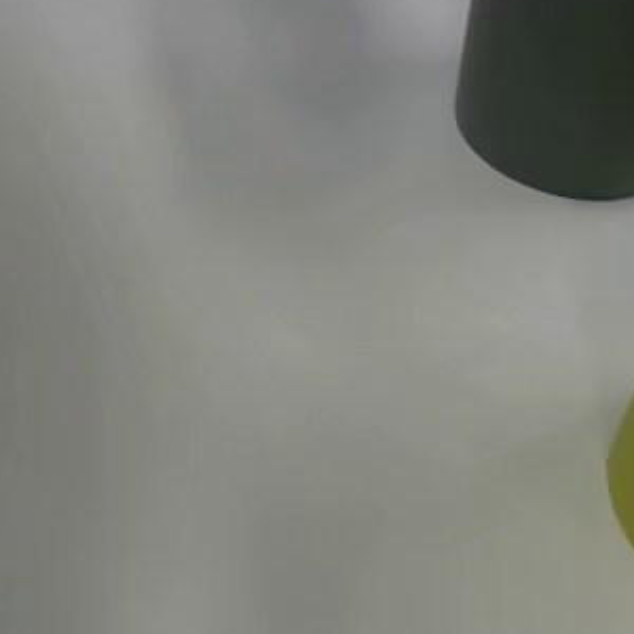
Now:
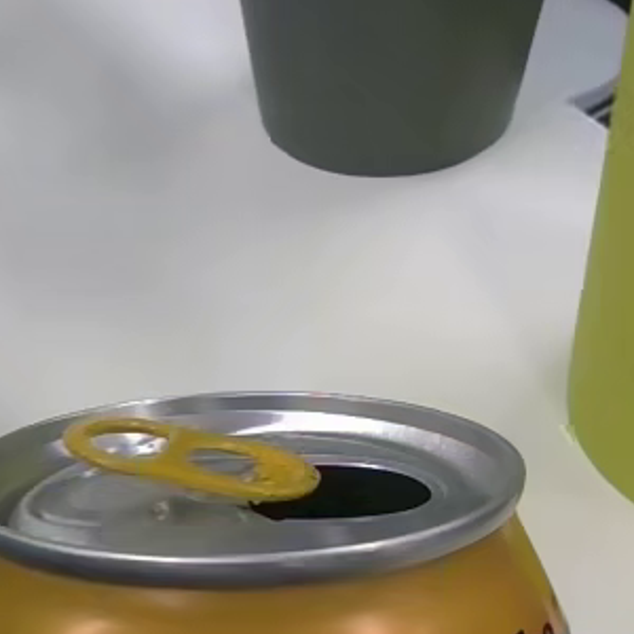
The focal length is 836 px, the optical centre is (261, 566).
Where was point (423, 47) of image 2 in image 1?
[615, 96]
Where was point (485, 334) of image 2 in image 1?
[571, 367]
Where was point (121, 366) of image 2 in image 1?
[259, 289]
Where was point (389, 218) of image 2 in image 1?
[532, 235]
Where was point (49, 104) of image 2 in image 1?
[274, 23]
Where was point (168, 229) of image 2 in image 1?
[338, 179]
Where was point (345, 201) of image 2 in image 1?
[500, 206]
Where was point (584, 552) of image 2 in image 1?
[576, 574]
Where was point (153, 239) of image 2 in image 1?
[323, 185]
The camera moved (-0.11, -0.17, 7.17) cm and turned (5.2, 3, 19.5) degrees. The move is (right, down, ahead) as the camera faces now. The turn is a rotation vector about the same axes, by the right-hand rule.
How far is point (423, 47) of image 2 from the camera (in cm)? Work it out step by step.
Match in image 1: (615, 96)
Lens distortion: too large to triangulate
Depth ≈ 42.6 cm
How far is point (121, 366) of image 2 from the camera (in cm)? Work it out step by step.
Match in image 1: (259, 289)
Lens distortion: small
With the camera's turn undone = (259, 289) rotated by (-5.2, -3, -19.5) degrees = (139, 392)
Shift in y = 392 - 366 = 26 px
Pixels from centre = 392 - 566 = -174 px
Depth = (focal length · move down - pixels from centre · move ahead) / shift = (836 · (-0.17) - (-174) · 7.17) / 26 = (-142.12 - (-1247.58)) / 26 = 1105.46 / 26 = 42.5 cm
